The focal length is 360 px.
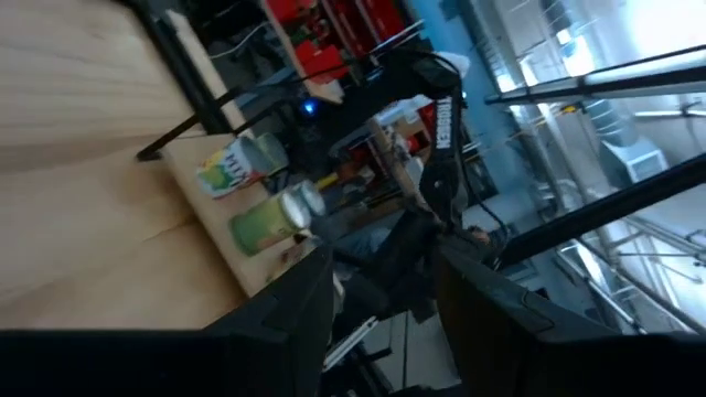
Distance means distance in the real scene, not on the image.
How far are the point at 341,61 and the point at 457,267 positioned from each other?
2313mm

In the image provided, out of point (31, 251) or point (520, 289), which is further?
point (31, 251)

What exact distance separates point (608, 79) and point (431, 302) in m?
2.480

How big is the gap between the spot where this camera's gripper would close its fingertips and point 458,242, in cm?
38.5

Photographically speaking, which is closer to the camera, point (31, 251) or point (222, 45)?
point (31, 251)

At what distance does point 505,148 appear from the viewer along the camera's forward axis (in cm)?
470.3

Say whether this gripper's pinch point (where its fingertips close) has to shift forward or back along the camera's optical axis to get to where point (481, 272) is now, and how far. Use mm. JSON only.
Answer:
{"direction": "back", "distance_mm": 26}

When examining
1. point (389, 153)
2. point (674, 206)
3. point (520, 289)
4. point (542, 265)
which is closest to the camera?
point (520, 289)

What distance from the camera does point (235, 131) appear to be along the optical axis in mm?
722

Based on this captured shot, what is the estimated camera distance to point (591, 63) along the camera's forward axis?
326.7cm

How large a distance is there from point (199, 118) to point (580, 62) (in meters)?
3.832

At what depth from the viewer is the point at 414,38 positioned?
14.284 ft

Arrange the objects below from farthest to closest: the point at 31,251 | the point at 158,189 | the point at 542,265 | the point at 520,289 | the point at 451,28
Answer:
the point at 542,265 → the point at 451,28 → the point at 158,189 → the point at 31,251 → the point at 520,289

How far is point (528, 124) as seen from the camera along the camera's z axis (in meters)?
4.572

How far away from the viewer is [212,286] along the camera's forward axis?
0.513 m

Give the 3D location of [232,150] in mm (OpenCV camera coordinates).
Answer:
(-175, -73, 507)

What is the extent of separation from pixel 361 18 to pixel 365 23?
8.3 centimetres

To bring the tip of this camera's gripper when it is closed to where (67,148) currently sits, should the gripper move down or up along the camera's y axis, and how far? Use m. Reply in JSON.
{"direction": "up", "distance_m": 0.081}

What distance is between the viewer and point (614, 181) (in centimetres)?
361.4

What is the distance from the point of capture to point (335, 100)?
2.463 metres

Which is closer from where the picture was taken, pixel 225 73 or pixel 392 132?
pixel 392 132

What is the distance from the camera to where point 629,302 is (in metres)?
4.422

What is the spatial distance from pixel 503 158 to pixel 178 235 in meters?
4.808

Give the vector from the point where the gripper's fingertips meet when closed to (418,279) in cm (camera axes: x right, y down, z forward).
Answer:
(7.7, 8.7, 38.0)

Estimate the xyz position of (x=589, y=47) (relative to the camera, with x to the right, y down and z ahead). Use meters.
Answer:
(2.120, -1.392, 3.197)

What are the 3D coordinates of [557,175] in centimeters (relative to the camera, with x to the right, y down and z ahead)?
(254.1, -32.5, 445.8)

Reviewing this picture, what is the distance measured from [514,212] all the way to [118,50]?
494.0cm
